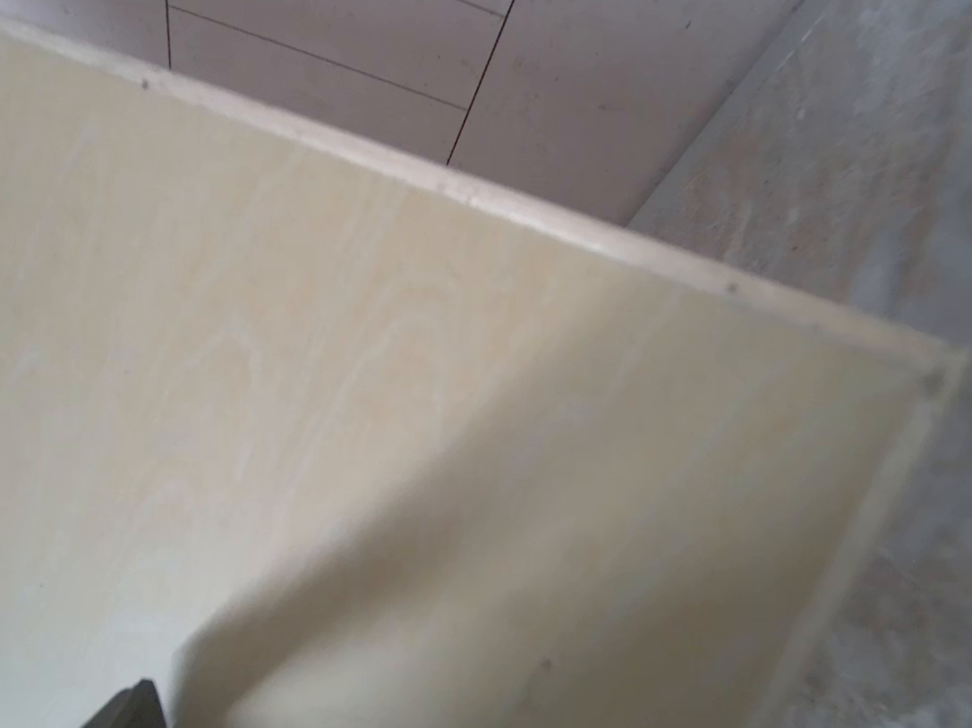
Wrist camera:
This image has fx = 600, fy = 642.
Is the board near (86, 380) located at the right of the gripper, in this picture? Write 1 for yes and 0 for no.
0
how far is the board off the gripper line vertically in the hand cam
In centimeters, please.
4.7 centimetres up
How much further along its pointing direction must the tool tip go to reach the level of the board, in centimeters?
approximately 1.4 centimetres
